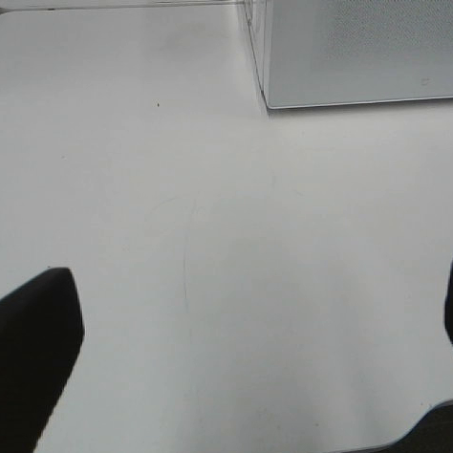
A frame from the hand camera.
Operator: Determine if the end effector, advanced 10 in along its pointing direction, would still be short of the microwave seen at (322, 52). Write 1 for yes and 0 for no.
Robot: 1
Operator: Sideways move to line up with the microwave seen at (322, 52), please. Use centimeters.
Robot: 6.4 cm right
